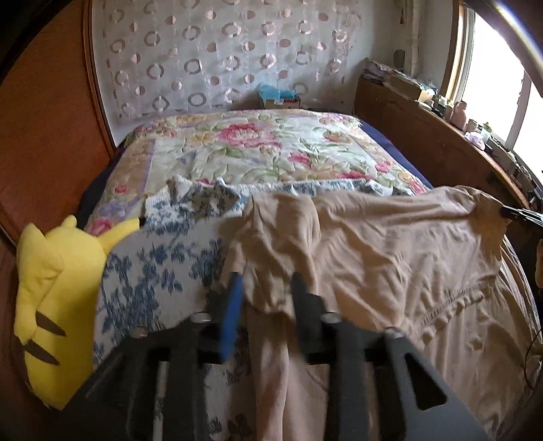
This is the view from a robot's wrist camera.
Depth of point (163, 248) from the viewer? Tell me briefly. 0.175 metres.
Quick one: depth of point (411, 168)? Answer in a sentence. I'd estimate 0.841 metres.
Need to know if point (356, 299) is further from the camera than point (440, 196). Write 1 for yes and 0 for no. 0
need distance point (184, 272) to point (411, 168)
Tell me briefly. Around 1.101 metres.
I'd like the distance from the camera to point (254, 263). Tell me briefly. Roughly 0.154 metres from the viewpoint.
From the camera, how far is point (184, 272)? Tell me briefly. Looks like 0.162 metres.
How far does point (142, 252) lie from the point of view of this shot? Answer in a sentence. It's roughly 0.169 metres from the lens.
